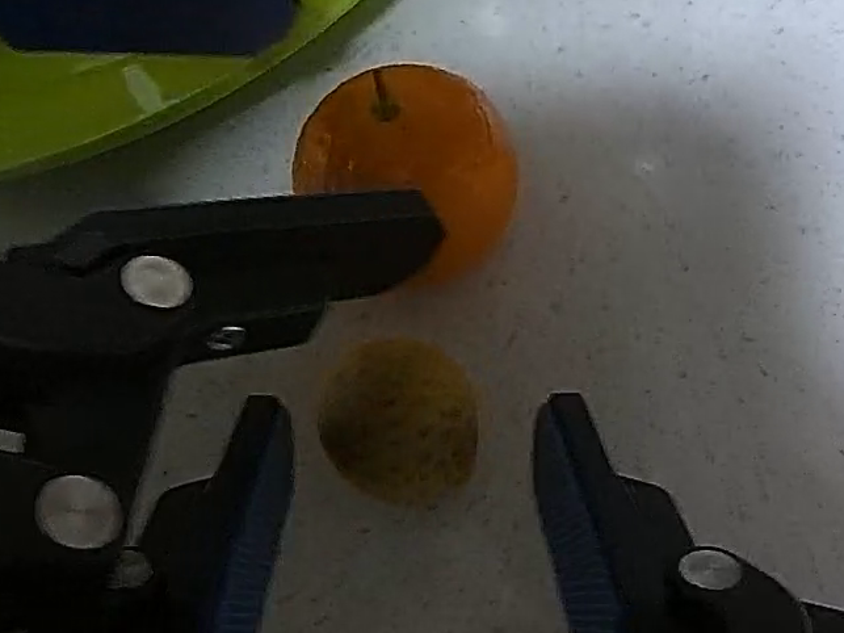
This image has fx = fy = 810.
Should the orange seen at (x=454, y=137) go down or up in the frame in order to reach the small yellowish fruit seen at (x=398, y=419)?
down
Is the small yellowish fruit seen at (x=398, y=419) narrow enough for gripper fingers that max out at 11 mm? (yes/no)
no
